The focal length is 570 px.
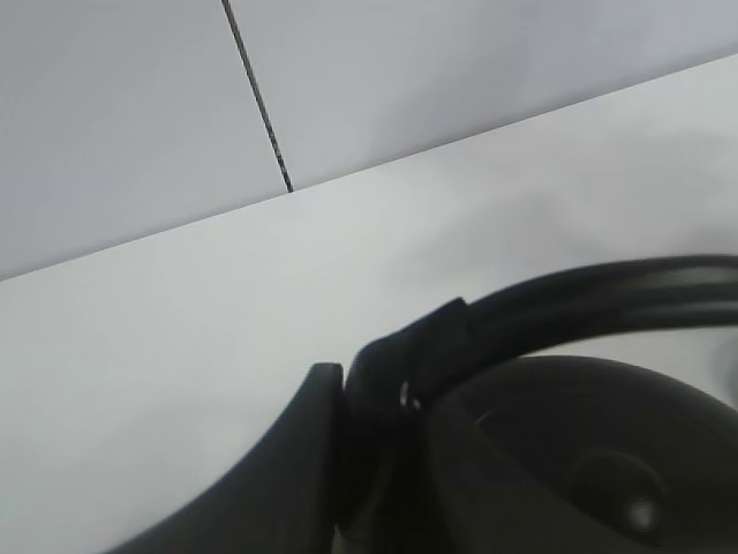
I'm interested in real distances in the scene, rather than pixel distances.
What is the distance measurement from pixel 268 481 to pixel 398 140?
0.376 metres

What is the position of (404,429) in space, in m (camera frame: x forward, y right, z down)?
(0.092, 0.006, 0.029)

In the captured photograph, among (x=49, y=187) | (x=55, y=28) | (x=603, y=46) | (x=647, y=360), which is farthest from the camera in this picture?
(x=603, y=46)

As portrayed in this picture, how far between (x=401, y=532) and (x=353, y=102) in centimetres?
33.7

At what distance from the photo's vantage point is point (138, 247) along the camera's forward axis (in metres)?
0.414

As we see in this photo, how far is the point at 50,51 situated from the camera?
325mm

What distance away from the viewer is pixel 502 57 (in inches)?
16.18

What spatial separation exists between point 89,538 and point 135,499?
2.3 centimetres

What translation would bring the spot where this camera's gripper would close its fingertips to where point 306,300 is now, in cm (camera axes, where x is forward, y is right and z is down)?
(21.7, -3.6, -0.3)

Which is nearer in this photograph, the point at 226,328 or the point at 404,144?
the point at 226,328

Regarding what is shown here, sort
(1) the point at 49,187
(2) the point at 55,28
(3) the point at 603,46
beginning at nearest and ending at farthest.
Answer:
1. (2) the point at 55,28
2. (1) the point at 49,187
3. (3) the point at 603,46

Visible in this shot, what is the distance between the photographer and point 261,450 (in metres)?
0.082

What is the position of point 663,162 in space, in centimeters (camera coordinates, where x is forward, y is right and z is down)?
(36.7, 19.0, -5.7)

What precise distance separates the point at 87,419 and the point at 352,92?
25.7cm

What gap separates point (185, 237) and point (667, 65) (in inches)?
15.75

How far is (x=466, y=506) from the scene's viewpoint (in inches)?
2.67

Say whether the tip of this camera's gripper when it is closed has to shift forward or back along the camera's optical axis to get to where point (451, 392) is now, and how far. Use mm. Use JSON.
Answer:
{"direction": "back", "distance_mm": 25}

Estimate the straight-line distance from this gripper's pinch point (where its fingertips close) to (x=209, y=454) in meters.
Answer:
0.180

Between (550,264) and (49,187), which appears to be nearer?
(550,264)

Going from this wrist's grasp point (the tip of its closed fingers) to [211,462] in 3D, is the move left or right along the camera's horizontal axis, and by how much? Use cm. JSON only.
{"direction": "left", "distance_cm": 7.2}

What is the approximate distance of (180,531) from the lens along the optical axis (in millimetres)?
62

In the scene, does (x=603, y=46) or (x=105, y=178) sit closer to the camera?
(x=105, y=178)

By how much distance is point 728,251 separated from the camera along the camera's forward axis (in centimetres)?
30.0

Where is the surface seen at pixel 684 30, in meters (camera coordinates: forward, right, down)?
(0.444, 0.245, -0.171)

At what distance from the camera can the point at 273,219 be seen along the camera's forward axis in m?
0.408

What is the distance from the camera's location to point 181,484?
0.263 metres

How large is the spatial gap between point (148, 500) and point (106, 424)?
0.057 meters
